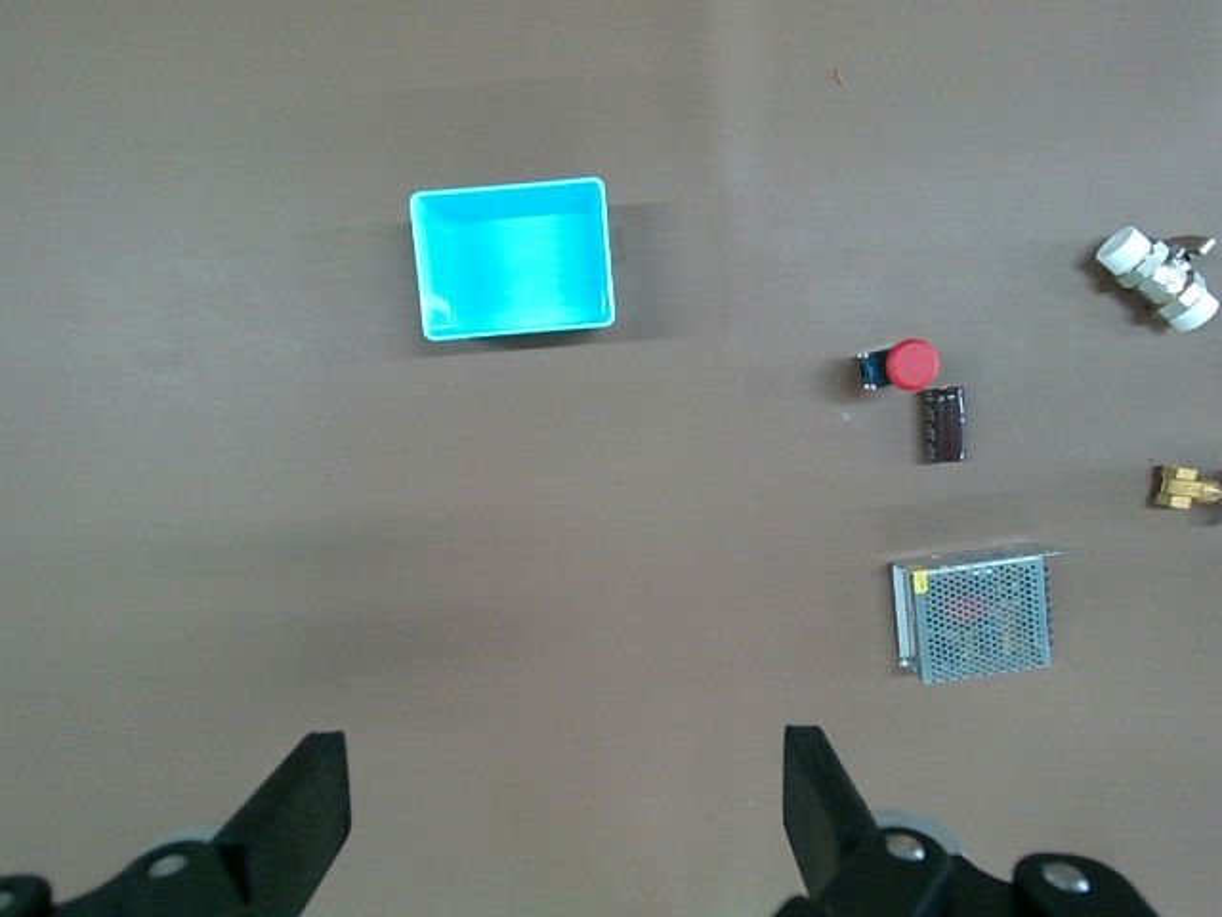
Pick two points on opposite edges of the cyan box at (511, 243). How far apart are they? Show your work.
True span ≈ 12.4 cm
Edge pixels: (506, 184), (519, 334)
Apparent span = √((519 - 506)² + (334 - 184)²) = 151 px
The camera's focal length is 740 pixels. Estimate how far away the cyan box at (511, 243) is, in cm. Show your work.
Depth = focal length · true span / apparent span = 740 · 12.4 / 151 = 60.8 cm
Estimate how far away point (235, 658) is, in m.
0.654
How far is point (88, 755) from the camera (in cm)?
66.5
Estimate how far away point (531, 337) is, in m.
0.621
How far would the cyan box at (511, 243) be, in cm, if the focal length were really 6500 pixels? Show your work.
Depth = focal length · true span / apparent span = 6500 · 12.4 / 151 = 533.8 cm
